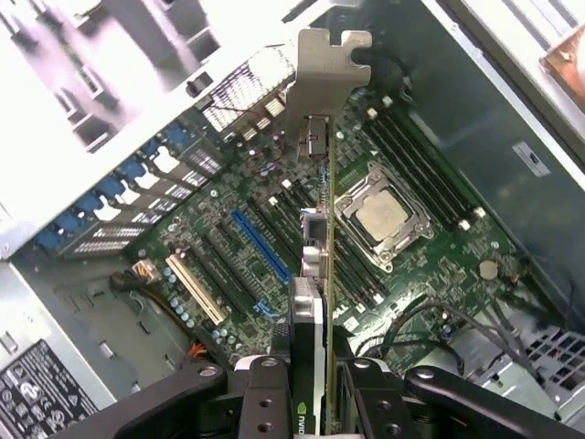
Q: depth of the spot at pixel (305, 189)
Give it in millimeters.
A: Approximately 379 millimeters
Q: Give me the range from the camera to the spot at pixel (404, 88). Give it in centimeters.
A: Approximately 35.1 centimeters
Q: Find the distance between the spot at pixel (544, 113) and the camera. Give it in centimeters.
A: Approximately 22.8 centimeters
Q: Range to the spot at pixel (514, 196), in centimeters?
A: Approximately 31.6 centimeters
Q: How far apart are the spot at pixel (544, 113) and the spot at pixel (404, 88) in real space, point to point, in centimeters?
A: Approximately 14.8 centimeters
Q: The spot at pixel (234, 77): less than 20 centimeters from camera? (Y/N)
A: N
